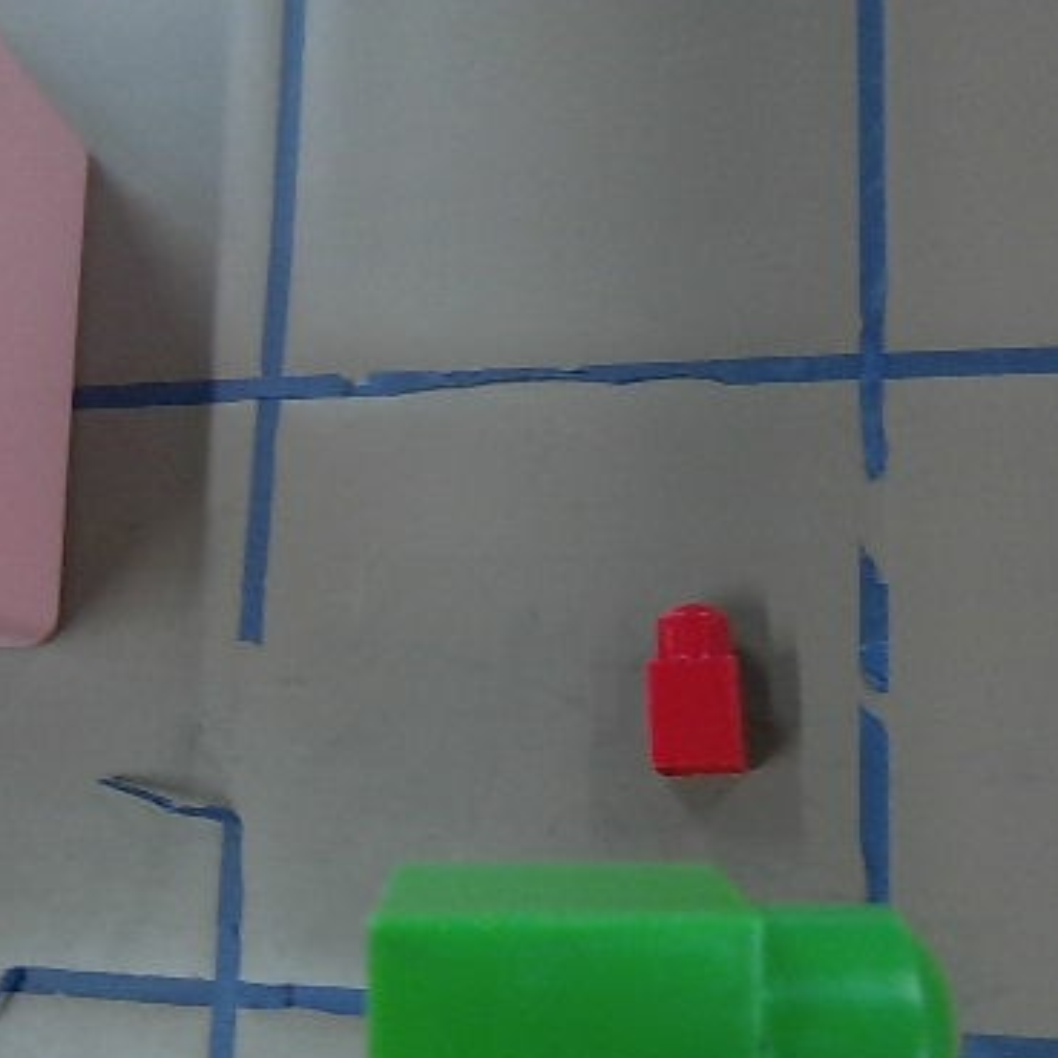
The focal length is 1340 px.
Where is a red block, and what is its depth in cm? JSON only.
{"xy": [694, 679], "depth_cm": 45.2}
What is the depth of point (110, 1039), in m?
0.515
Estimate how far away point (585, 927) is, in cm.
13.0
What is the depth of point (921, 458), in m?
0.478
